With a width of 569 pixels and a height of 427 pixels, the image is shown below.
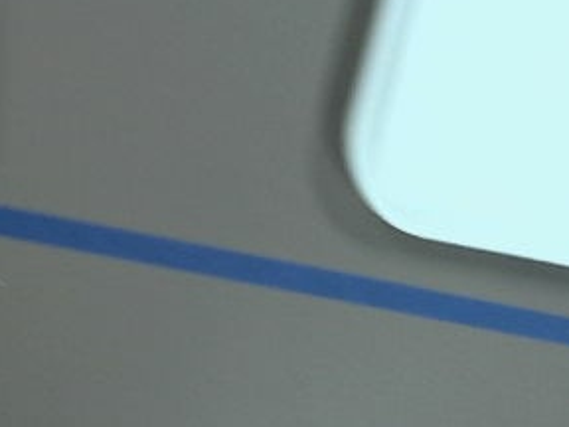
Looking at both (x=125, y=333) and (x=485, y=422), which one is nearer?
(x=125, y=333)

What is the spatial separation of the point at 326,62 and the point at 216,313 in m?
0.091

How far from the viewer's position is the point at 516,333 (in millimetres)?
342

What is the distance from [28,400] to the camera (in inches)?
11.67

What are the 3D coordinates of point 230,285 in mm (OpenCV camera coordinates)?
(-18, 24, 311)

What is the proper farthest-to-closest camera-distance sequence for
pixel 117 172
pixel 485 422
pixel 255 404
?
pixel 485 422 > pixel 255 404 > pixel 117 172

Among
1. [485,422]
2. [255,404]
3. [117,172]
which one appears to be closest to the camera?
[117,172]

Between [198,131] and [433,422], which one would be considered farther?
[433,422]

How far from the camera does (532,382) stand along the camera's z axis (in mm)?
346

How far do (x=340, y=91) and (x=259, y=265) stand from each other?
6.4 centimetres

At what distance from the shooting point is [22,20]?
28.4cm

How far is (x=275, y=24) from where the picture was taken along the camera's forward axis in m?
0.305

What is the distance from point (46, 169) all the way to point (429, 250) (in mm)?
135

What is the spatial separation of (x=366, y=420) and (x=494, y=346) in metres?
0.053

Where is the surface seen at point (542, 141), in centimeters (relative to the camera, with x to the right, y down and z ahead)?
(8.8, -2.5, 33.3)

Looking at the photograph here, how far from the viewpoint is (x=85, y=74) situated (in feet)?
0.954

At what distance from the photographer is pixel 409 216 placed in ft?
1.051

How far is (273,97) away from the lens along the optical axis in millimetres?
308

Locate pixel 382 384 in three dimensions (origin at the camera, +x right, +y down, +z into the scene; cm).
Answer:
(3.4, 6.0, 33.0)

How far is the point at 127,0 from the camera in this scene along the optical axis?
29.2 centimetres

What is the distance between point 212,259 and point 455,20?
112mm

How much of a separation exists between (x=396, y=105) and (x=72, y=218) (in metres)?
0.114
